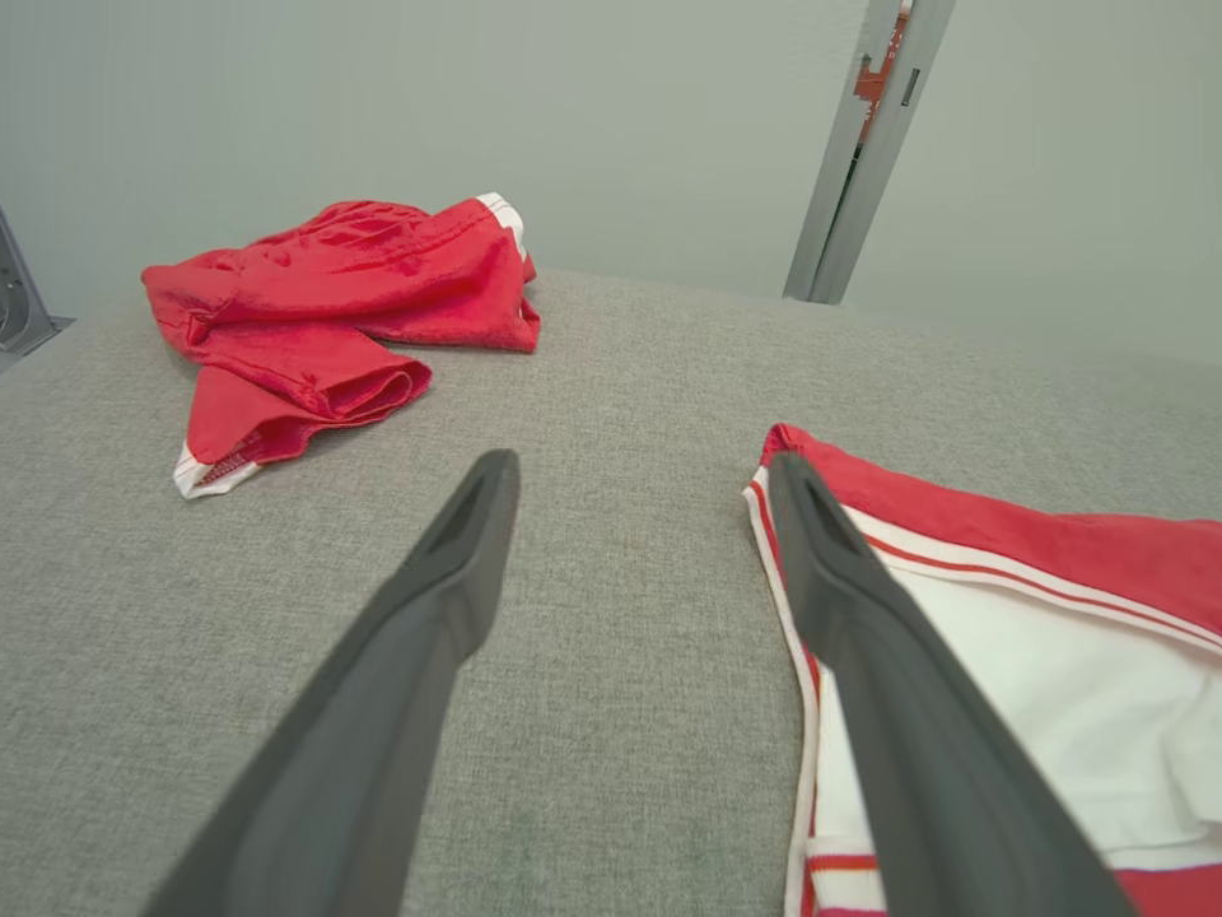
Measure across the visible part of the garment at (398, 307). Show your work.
Actual span ≈ 16.9 cm
Opposite edges: (198, 376), (531, 262)
Span in pixels = √((531 - 198)² + (376 - 262)²) = 352 px
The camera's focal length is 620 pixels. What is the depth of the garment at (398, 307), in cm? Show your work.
Depth = focal length × actual span / span in pixels = 620 × 16.9 / 352 = 29.8 cm
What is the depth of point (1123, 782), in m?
0.178
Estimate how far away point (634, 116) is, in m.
0.646
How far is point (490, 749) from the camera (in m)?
0.177
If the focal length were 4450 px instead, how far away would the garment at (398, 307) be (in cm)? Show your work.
Depth = focal length × actual span / span in pixels = 4450 × 16.9 / 352 = 213.7 cm
